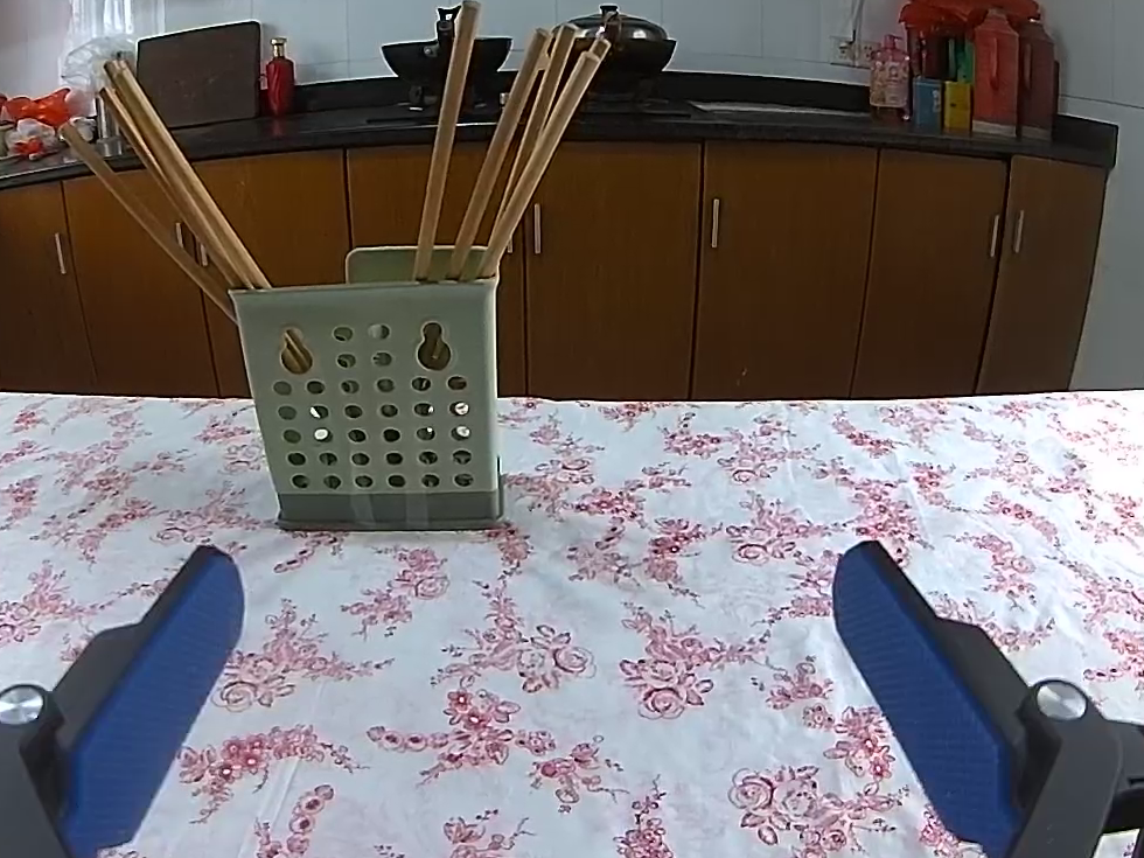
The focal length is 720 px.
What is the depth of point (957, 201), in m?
1.48
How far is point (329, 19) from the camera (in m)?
1.85
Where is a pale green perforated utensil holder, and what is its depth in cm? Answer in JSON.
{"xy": [383, 439], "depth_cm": 36.7}
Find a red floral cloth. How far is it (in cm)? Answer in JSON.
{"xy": [552, 808], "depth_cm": 22.4}
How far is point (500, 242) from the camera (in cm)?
32.5
